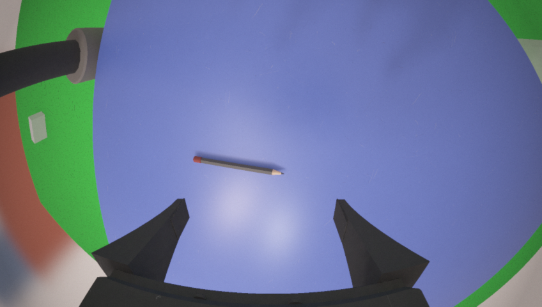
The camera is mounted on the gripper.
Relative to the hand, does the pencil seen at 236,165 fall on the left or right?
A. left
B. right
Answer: A.
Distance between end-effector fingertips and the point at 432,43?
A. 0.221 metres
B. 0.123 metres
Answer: A.
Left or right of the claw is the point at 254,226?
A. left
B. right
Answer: A.
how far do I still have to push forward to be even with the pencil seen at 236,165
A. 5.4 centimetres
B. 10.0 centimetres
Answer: B.
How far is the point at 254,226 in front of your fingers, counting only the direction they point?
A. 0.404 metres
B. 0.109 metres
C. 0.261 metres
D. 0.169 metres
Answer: B.
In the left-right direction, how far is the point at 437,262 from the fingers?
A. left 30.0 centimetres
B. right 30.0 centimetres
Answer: B.
